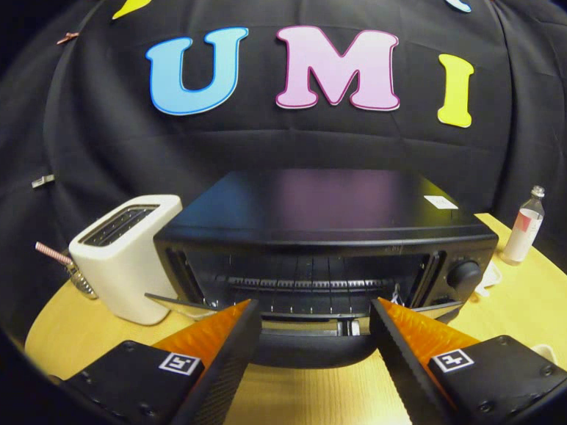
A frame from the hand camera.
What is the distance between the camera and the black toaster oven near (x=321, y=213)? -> The camera sees the black toaster oven near (x=321, y=213) at a depth of 22.5 centimeters.
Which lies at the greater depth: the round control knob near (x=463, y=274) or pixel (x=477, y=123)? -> Of the two, the round control knob near (x=463, y=274) and pixel (x=477, y=123), the farther is pixel (x=477, y=123).
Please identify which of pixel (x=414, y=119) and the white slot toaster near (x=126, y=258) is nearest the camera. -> Comparing pixel (x=414, y=119) and the white slot toaster near (x=126, y=258), the smaller distance from the camera belongs to the white slot toaster near (x=126, y=258).
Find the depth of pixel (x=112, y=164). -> Pixel (x=112, y=164) is at a depth of 64.7 centimeters.
